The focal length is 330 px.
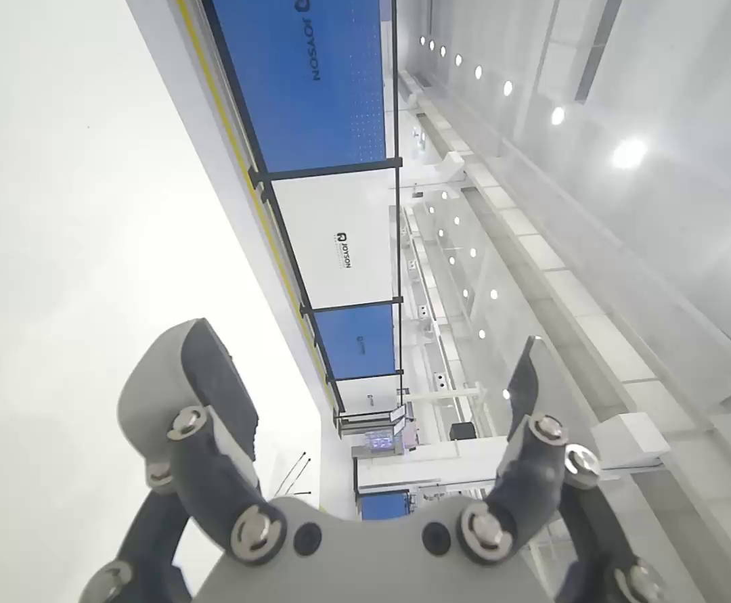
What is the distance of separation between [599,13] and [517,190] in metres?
2.540

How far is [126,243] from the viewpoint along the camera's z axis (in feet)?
0.902

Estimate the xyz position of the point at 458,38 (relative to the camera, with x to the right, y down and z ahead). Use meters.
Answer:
(2.028, -5.698, 6.916)

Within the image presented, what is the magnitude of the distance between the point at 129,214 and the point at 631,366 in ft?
17.000

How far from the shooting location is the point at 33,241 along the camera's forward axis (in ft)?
0.645

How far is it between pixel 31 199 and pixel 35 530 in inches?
7.93

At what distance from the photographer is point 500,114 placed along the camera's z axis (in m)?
6.042

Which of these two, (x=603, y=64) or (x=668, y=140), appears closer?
(x=668, y=140)

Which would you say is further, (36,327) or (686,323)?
(686,323)

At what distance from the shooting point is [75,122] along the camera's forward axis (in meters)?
0.240

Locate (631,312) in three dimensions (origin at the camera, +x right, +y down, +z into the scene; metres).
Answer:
(3.604, 0.144, 4.001)

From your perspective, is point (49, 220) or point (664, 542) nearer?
point (49, 220)

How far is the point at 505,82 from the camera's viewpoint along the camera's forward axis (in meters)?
5.730

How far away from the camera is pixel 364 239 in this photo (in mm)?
2457

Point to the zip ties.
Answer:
(296, 472)

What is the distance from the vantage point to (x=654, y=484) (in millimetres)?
3364

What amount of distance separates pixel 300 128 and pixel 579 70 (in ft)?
15.144

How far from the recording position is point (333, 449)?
3.191 m
